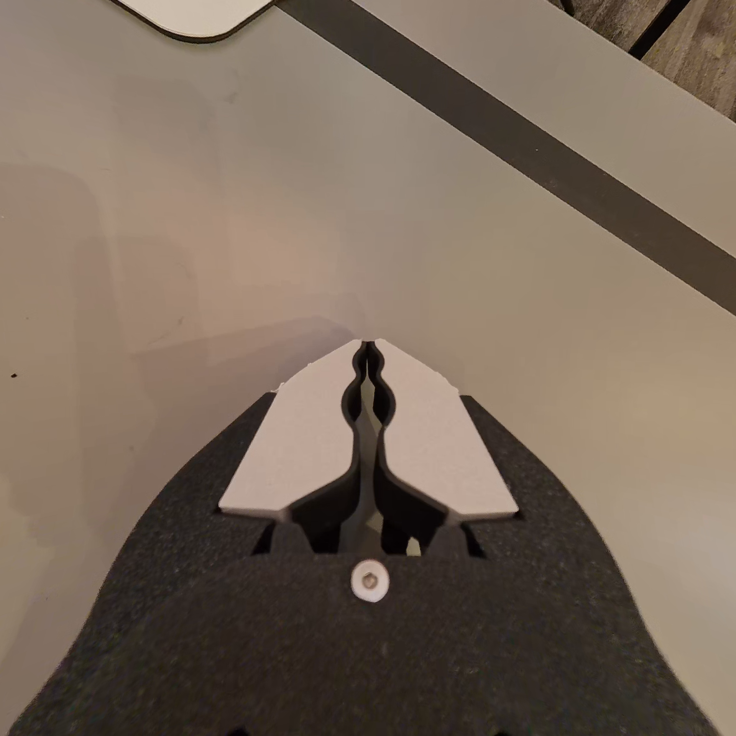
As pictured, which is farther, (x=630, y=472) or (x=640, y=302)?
(x=640, y=302)

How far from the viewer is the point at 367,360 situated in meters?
0.128

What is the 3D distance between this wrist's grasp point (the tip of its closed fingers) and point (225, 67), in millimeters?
198

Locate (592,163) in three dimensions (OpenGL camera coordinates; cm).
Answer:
(16.1, 14.6, -22.1)

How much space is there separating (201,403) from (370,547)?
0.320 feet

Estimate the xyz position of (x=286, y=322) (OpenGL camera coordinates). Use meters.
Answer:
(-0.040, 0.022, -0.154)

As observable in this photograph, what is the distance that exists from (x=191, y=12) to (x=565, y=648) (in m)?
0.325

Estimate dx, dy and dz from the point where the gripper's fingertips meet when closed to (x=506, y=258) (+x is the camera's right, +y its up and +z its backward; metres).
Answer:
(0.083, 0.056, -0.044)

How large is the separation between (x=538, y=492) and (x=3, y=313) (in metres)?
0.211

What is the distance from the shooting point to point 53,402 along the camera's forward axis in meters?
0.127

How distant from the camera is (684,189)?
22.9 cm

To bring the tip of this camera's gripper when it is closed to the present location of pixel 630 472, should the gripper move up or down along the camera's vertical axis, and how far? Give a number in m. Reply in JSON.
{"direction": "down", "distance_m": 0.065}

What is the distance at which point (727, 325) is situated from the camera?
20.1 cm

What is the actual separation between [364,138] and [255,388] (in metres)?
0.167

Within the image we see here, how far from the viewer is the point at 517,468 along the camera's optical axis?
7.3 cm

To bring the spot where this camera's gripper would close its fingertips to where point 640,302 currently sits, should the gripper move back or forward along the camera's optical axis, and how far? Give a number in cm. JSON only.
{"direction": "forward", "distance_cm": 5.1}

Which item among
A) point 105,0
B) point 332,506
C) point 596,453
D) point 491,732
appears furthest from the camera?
point 105,0

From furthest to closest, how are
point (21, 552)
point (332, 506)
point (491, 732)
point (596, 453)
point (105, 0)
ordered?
point (105, 0), point (596, 453), point (21, 552), point (332, 506), point (491, 732)

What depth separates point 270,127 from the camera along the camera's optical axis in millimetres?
183

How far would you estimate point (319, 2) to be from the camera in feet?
0.710

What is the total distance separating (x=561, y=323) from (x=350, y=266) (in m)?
0.127

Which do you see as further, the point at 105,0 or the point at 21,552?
the point at 105,0

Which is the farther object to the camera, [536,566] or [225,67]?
[225,67]

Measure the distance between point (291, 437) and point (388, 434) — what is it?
0.082ft

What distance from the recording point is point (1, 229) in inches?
5.58

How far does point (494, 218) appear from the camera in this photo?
0.633 feet

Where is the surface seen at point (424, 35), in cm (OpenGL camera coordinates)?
(4.1, 24.4, -22.6)
